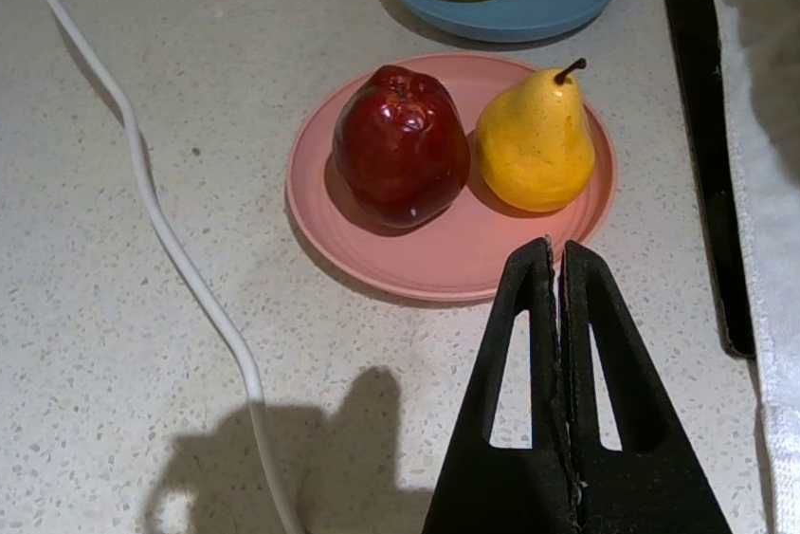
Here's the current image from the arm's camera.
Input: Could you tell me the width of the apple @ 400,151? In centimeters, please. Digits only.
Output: 7.1
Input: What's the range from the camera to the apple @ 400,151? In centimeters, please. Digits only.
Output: 31.9
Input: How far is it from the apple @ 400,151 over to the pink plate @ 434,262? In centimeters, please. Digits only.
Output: 7.1
